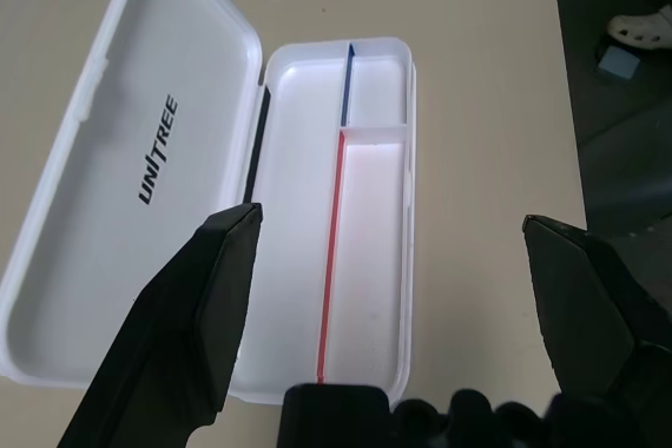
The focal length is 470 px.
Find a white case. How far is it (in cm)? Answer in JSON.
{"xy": [176, 47], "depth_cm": 22.1}
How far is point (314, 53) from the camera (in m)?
0.279
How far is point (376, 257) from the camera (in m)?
0.227
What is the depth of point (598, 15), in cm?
120.4
